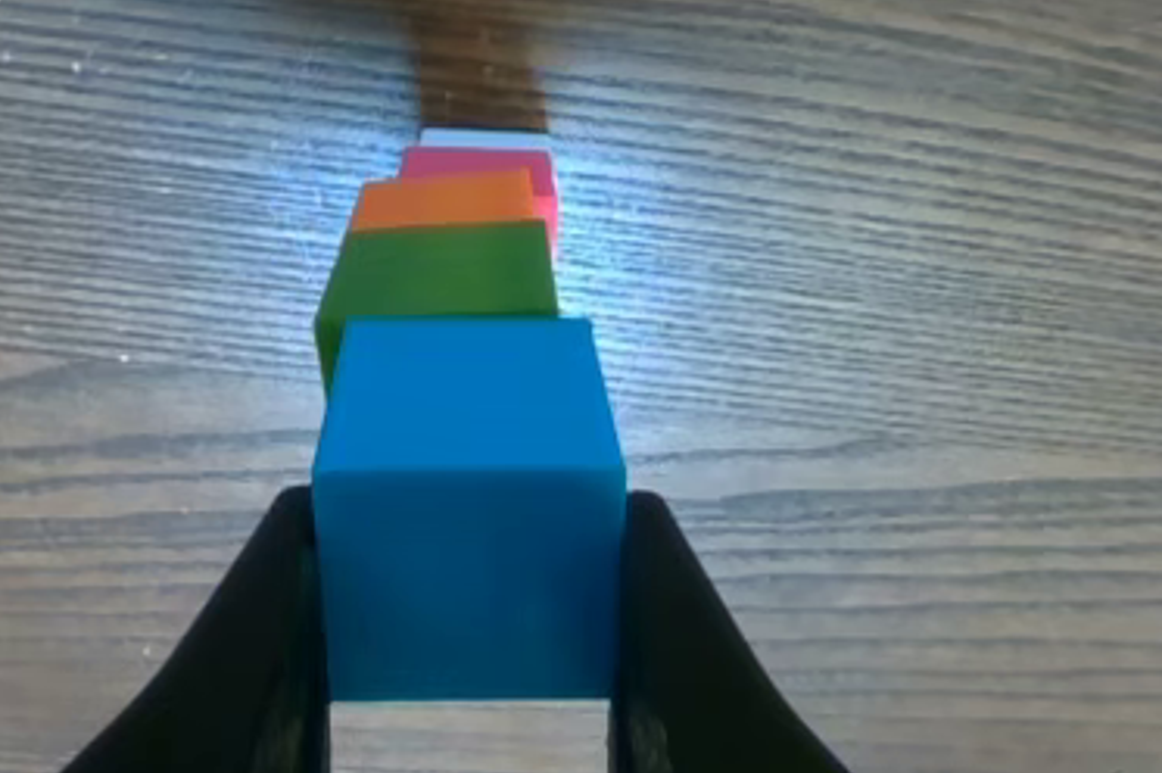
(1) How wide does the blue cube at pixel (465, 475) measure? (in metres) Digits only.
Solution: 0.025
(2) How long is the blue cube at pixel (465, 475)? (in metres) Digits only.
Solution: 0.036
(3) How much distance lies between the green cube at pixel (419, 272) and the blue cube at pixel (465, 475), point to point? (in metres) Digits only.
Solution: 0.041
